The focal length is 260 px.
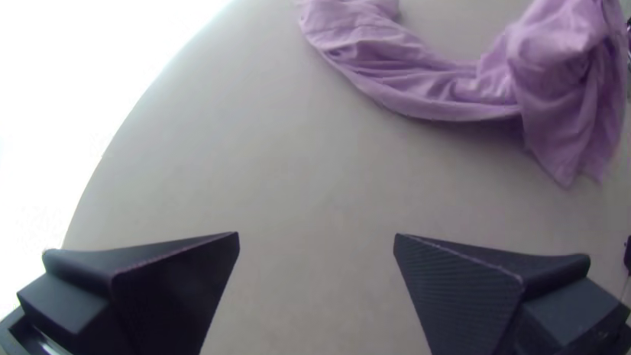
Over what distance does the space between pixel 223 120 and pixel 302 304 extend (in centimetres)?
20.5

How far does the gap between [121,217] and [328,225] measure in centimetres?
25.8

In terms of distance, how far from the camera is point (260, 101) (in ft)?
0.889

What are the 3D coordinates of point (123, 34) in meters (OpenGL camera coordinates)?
(-0.328, 0.242, -0.310)

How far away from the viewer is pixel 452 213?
0.214m

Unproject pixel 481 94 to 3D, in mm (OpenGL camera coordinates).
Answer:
(158, 78, -206)

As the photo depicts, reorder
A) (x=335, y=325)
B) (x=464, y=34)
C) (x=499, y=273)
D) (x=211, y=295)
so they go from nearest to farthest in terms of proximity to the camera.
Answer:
(x=499, y=273), (x=211, y=295), (x=335, y=325), (x=464, y=34)

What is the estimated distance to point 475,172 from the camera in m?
0.220

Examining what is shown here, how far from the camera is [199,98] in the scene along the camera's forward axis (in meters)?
0.286

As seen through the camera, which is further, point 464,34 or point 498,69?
point 464,34

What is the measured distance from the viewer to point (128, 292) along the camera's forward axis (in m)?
0.043

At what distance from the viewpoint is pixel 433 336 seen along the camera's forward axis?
7.4 centimetres

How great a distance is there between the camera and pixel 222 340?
0.212 metres

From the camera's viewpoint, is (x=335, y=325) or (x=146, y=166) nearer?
(x=335, y=325)

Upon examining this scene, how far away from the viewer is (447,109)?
214mm

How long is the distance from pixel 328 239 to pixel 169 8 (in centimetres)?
46.6

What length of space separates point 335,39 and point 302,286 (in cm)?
24.2

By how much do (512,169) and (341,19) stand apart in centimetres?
23.4

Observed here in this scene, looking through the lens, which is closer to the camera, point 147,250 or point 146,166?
point 147,250

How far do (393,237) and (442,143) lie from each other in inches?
4.01

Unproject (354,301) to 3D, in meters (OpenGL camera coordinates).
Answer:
(0.033, -0.108, -0.208)

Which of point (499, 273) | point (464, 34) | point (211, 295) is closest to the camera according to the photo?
point (499, 273)

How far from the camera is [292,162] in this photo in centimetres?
24.8
